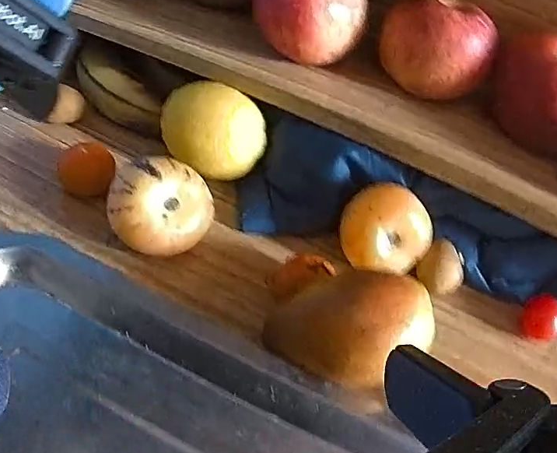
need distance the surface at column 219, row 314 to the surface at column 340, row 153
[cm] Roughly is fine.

11

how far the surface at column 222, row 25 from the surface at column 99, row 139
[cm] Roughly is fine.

11

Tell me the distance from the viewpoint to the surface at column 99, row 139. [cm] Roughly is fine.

36

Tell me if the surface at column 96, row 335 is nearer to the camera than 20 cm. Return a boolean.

False

